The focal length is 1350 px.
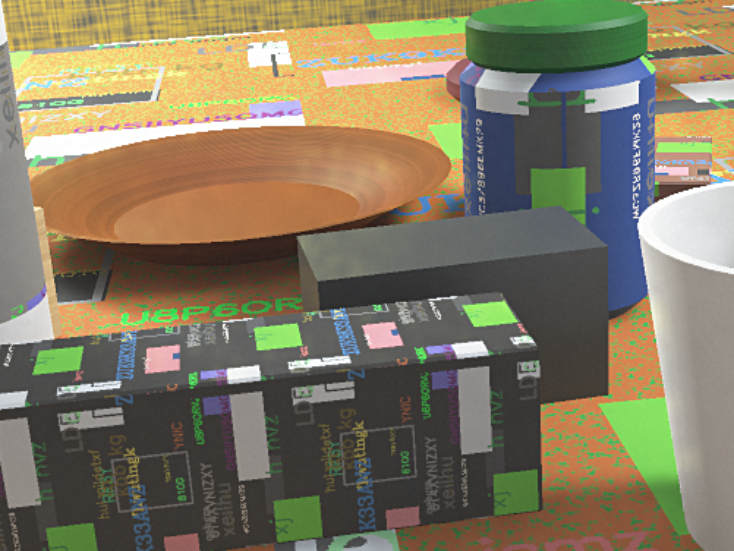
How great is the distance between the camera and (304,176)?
64.7cm

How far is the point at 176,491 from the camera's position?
32.7 cm

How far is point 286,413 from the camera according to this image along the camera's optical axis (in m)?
0.324

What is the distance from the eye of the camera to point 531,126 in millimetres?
434

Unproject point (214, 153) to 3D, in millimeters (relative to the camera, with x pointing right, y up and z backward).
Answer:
(-75, 60, -667)

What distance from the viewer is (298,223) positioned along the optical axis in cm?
58.1

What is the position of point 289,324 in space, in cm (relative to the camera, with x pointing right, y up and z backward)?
(-2.0, -1.3, -35.2)

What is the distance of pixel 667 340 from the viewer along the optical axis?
0.304 meters

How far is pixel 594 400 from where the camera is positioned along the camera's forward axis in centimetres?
40.3

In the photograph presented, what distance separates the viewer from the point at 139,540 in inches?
12.98

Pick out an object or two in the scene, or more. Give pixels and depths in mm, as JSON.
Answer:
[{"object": "jar", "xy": [564, 122], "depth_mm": 431}, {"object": "plate", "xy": [235, 191], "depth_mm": 637}]
